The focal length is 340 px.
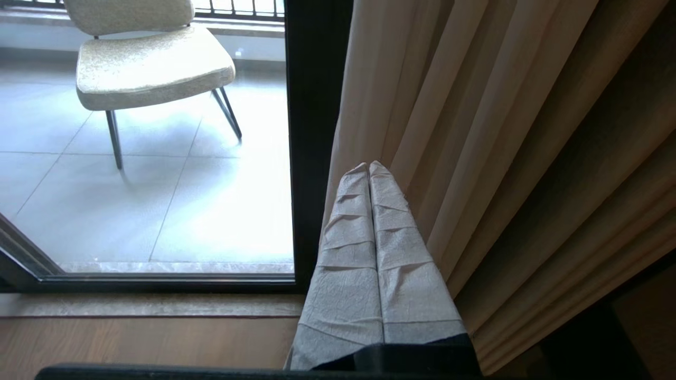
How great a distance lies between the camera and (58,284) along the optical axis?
1.169 m

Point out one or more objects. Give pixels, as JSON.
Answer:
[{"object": "curtains", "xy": [475, 131]}]

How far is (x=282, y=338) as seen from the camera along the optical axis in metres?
1.152
